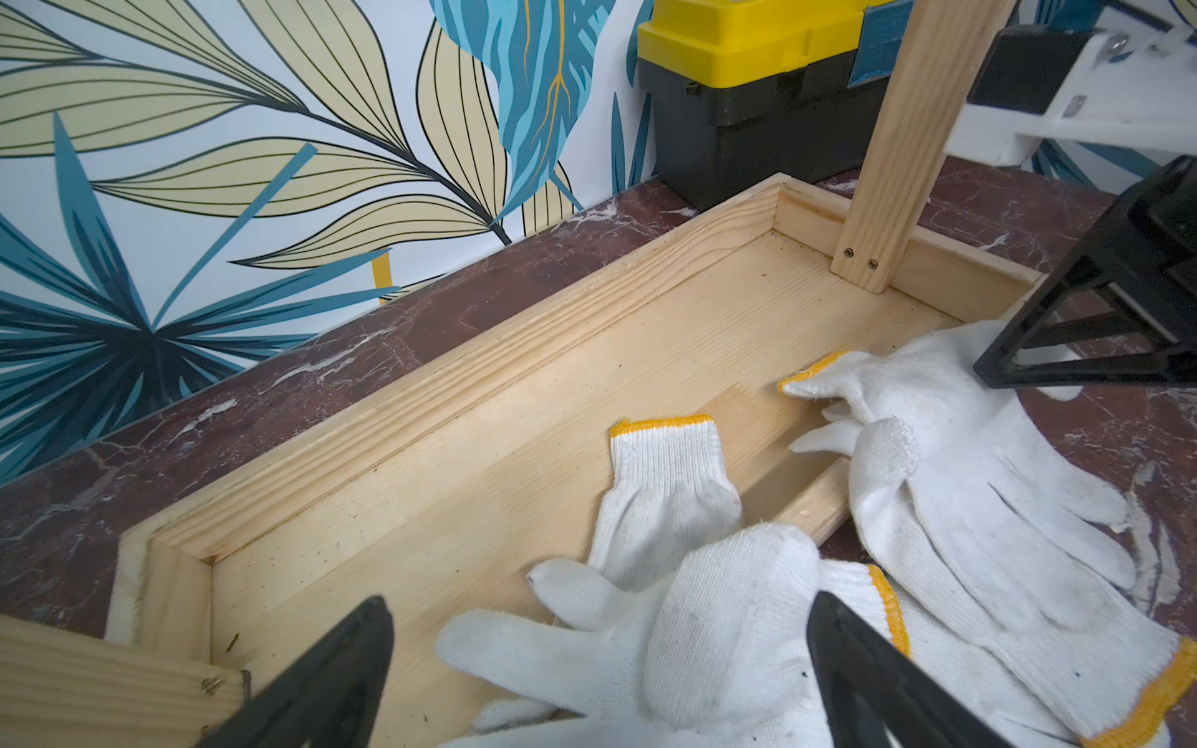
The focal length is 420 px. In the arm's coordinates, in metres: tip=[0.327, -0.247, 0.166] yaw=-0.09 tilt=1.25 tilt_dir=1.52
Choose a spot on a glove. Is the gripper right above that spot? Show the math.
Glove: at (974, 507)
Spot straight below the gripper: (623, 692)
Gap right in the picture ~ 0.195 m
Gap up in the picture ~ 0.082 m
Picture right, in the arm's axes = (cos(yaw), sin(yaw)) = (cos(-0.09), sin(-0.09)) = (0.996, -0.090)
Picture up, in the arm's axes = (-sin(yaw), cos(yaw)) = (0.090, 0.996)
Move = gap right * picture right + gap up * picture up = 0.195 * (0.996, -0.090) + 0.082 * (0.090, 0.996) = (0.202, 0.064) m
Target = tip + move = (0.327, -0.247) + (0.202, 0.064) = (0.529, -0.183) m
Length of the move = sqrt(0.202**2 + 0.064**2) = 0.212 m
Lined up (within 0.02 m)? 0.212 >= 0.02, so no
